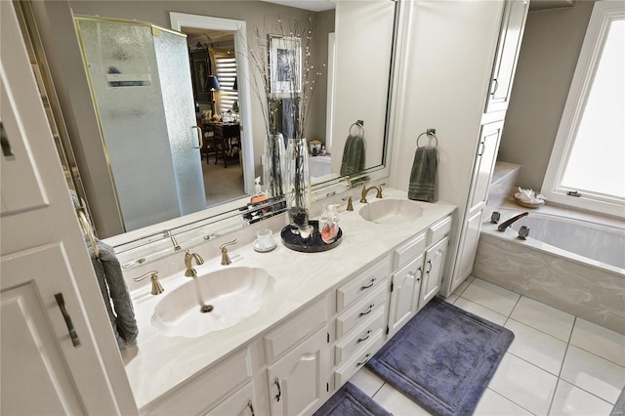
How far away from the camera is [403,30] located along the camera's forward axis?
206 centimetres

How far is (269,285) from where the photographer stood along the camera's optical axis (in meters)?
1.31

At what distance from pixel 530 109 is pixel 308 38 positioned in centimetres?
252

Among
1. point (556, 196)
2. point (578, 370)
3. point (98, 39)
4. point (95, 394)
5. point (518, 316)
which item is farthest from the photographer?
point (556, 196)

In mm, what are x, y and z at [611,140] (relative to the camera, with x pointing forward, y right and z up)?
(2768, 2661, 603)

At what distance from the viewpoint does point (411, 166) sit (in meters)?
2.31

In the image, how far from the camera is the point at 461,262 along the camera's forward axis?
239 cm

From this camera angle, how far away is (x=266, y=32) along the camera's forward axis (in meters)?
1.49

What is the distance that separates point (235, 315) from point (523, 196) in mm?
3010

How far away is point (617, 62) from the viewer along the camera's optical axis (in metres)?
2.59

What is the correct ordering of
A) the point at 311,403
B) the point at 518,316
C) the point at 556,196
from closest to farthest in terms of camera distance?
the point at 311,403
the point at 518,316
the point at 556,196

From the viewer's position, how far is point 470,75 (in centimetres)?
187

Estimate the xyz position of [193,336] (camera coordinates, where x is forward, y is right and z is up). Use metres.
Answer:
(1.14, -0.43, -0.47)

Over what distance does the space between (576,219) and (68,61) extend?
366 cm

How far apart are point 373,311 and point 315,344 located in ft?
1.50

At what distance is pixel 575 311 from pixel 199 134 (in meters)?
2.79

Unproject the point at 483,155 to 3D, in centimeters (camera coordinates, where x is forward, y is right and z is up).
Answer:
(210, 116, 35)

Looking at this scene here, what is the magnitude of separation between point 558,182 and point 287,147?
291 cm

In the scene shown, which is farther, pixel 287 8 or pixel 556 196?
pixel 556 196

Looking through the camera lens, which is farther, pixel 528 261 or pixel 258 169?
pixel 528 261

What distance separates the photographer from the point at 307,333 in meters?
1.26

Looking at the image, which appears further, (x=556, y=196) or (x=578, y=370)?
(x=556, y=196)

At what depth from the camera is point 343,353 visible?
153 centimetres
